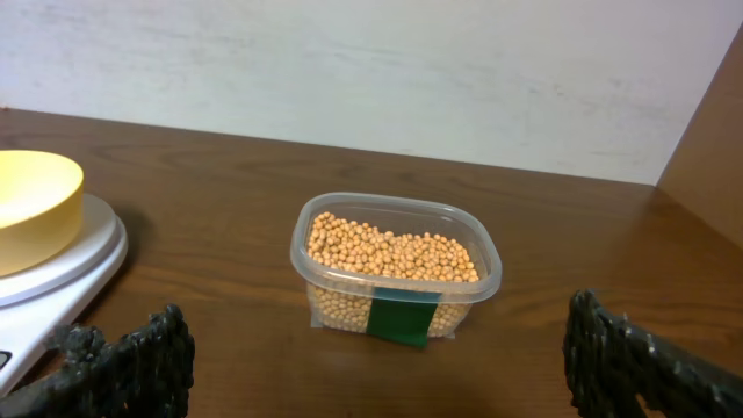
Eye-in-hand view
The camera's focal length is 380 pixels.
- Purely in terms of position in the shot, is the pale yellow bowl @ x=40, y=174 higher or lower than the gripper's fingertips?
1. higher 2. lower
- 1
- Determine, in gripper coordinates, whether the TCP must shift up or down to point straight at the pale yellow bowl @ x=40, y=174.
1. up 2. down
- 2
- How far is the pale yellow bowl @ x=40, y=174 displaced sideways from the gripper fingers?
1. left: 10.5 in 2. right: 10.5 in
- 1
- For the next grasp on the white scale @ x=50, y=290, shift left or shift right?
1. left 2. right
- 1
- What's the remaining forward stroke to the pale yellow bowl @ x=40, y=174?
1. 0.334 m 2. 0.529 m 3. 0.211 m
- 3
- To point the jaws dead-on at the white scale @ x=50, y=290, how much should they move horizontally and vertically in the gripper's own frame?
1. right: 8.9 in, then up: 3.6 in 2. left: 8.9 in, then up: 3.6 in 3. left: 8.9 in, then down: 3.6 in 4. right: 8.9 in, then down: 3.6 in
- 3
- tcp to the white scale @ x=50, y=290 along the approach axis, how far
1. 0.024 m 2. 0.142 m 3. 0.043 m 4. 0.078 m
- 2
